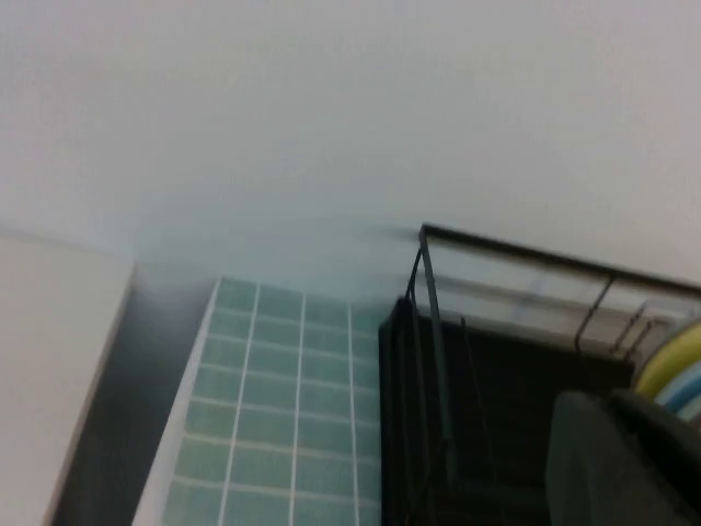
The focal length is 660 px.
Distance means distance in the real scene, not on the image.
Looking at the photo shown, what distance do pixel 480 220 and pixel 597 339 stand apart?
203 millimetres

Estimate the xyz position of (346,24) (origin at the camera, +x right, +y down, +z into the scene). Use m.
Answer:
(-0.005, -0.184, 0.502)

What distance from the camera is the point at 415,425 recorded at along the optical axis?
51.9 centimetres

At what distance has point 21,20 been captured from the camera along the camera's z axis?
50.8cm

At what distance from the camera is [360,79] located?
0.528 metres

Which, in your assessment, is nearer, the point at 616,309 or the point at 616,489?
the point at 616,489

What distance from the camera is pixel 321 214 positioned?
0.607 meters

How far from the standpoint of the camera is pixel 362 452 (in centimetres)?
52.3

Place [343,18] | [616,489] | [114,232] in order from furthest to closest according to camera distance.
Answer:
1. [114,232]
2. [343,18]
3. [616,489]

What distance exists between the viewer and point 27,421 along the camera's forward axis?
0.477m

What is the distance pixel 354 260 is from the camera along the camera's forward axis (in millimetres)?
639

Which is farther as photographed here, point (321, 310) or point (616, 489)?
point (321, 310)

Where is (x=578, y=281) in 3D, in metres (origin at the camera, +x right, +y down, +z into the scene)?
(0.222, 0.011, 0.660)

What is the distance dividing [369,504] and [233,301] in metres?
0.242

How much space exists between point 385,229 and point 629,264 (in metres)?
0.237

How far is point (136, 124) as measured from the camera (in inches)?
22.00

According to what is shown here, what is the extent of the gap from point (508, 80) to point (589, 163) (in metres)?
0.108

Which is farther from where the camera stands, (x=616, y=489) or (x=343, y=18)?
(x=343, y=18)

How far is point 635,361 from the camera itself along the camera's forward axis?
700 mm

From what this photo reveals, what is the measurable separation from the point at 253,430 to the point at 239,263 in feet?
0.613

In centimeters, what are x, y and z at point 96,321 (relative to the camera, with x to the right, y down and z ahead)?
(-22.0, 4.5, 57.6)

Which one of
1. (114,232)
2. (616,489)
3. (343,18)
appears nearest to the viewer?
(616,489)

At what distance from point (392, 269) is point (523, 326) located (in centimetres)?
15.9
